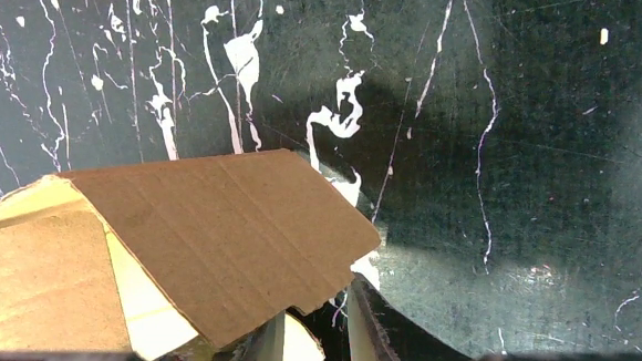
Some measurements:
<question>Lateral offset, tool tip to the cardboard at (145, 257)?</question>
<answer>Left 3.6 cm</answer>
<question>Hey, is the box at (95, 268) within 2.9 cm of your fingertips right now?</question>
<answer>No</answer>
